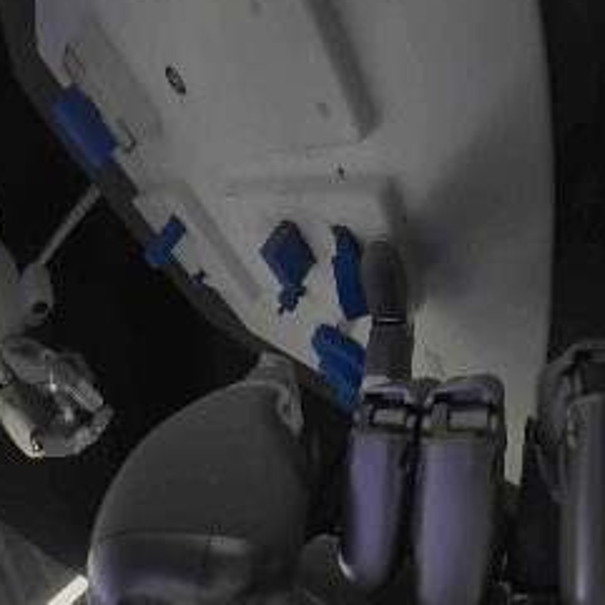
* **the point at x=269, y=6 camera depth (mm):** 85
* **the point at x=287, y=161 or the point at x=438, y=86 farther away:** point at x=287, y=161
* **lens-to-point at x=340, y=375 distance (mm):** 244
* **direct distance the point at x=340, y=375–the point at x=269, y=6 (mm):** 197
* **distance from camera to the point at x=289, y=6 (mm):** 81
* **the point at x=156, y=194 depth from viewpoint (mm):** 277
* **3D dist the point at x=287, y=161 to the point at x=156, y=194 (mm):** 177
